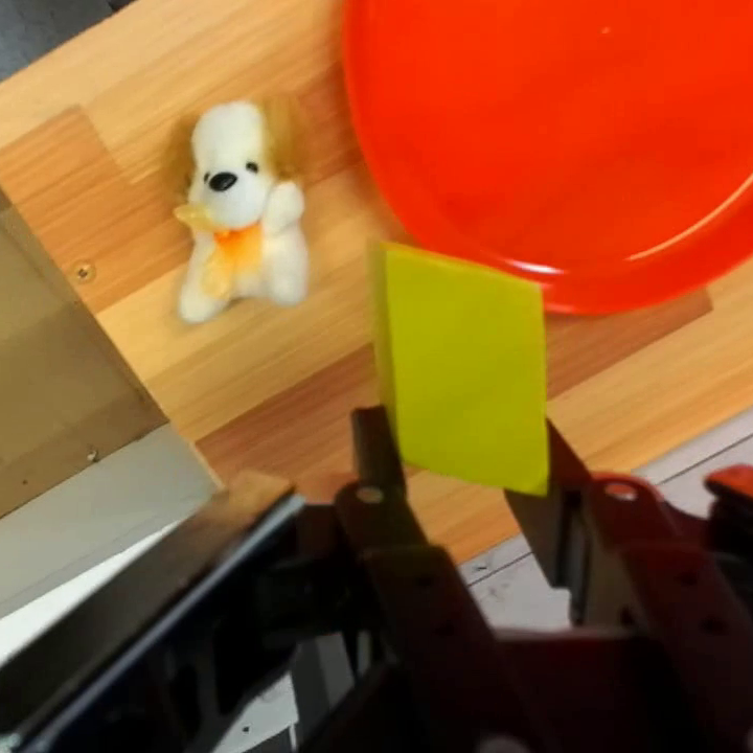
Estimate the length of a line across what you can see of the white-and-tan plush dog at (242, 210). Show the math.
Physical size ≈ 5.9 cm
Opposite edges: (241, 100), (243, 298)
Size in pixels = √((243 - 241)² + (298 - 100)²) = 198 px
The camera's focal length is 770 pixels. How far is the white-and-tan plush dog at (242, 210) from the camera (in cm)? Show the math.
Distance from the camera = focal length · physical size / size in pixels = 770 · 5.9 / 198 = 22.9 cm
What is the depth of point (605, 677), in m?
0.090
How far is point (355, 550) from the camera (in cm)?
10.8
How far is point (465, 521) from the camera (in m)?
0.315
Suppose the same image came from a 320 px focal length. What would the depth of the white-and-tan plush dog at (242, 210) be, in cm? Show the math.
Distance from the camera = focal length · physical size / size in pixels = 320 · 5.9 / 198 = 9.5 cm
